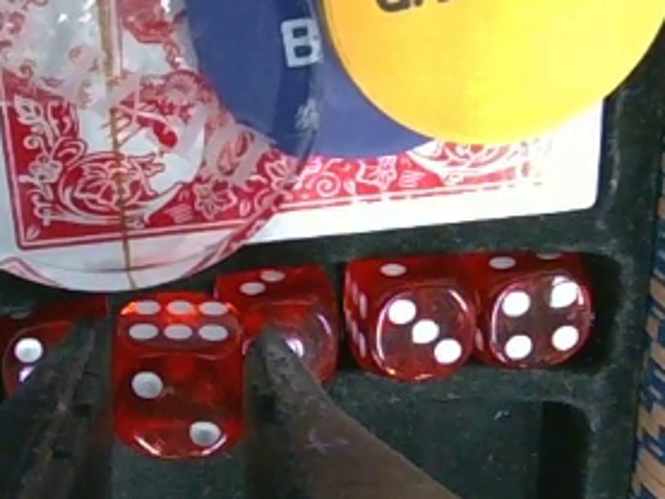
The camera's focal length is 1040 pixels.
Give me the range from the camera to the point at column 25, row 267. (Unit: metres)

0.140

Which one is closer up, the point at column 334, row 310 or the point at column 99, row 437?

point at column 99, row 437

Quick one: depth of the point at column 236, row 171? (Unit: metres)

0.141

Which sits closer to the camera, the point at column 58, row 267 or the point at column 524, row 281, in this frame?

point at column 58, row 267

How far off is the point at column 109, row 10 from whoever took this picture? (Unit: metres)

0.130

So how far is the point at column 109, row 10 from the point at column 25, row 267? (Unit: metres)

0.038

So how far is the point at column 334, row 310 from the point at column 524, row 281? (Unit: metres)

0.030

